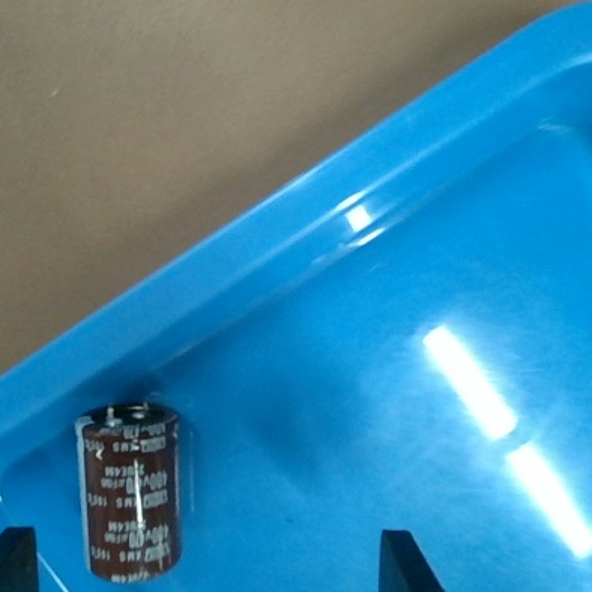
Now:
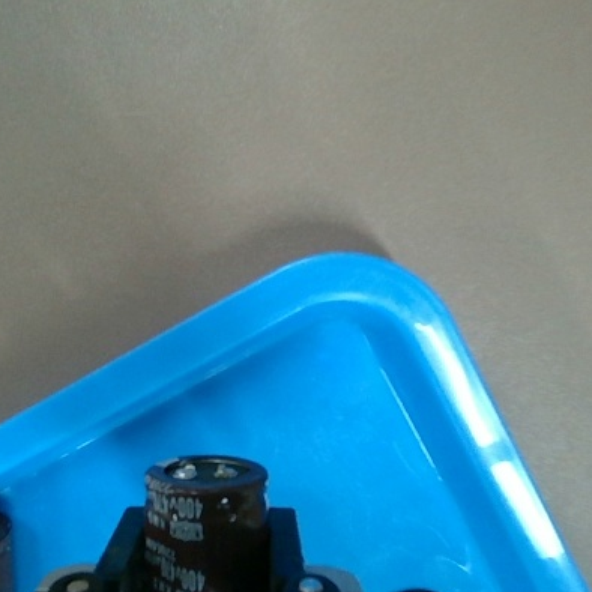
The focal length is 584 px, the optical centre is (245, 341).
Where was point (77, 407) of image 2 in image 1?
[284, 219]
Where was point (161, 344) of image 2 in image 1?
[391, 127]
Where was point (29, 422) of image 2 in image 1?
[222, 244]
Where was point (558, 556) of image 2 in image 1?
out of view
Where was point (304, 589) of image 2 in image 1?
on the gripper
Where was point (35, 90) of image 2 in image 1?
out of view
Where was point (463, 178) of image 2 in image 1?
out of view
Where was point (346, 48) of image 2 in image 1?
out of view
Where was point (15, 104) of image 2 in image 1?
out of view
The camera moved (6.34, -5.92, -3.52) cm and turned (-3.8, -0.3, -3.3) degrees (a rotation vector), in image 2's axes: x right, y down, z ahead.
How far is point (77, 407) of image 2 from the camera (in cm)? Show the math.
In image 1: (284, 219)
Lens distortion: small
Corrected for the turn = (284, 219) rotated by (3.8, 0.3, 3.3) degrees = (296, 181)
Parallax in y = 181 - 407 = -226 px
Pixels from centre = 181 - 341 = -160 px
Depth = (focal length * move down - pixels from centre * move ahead) / parallax = (584 * (-5.92) - (-160) * (-3.52)) / (-226) = (-3457.28 - 563.2) / (-226) = -4020.48 / (-226) = 17.8 cm
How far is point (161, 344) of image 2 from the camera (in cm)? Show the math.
In image 1: (391, 127)
Lens distortion: small
Corrected for the turn = (391, 127) rotated by (3.8, 0.3, 3.3) degrees = (412, 91)
Parallax in y = 91 - 344 = -253 px
Pixels from centre = 91 - 341 = -250 px
Depth = (focal length * move down - pixels from centre * move ahead) / parallax = (584 * (-5.92) - (-250) * (-3.52)) / (-253) = (-3457.28 - 880) / (-253) = -4337.28 / (-253) = 17.1 cm
